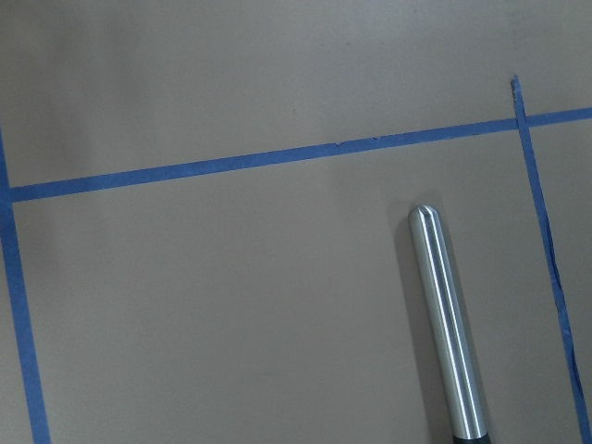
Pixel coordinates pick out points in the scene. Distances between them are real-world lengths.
The distance of the spot at (407, 273) from the spot at (492, 345) is about 93 millimetres.
The segment joining the spot at (309, 163) and the spot at (468, 360) has a length of 192 millimetres.
The depth at the spot at (492, 345) is 346 millimetres.
Measured from the camera, the farther of the spot at (149, 268) and the spot at (526, 67) is the spot at (526, 67).
